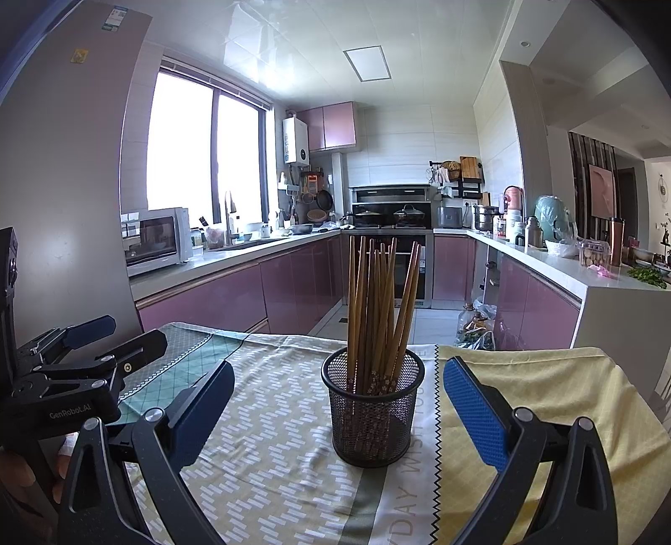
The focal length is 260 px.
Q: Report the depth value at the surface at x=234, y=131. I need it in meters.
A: About 1.89 m.
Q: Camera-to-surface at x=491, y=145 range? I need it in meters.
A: About 1.87 m.
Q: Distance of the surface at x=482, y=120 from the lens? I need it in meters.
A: About 1.92 m.
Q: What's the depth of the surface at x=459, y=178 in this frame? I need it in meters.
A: About 2.45 m.
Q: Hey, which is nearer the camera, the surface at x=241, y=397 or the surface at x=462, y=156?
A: The surface at x=241, y=397.
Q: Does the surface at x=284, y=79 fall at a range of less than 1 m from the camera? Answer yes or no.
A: No.
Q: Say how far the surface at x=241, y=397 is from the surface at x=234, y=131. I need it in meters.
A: About 2.40 m.
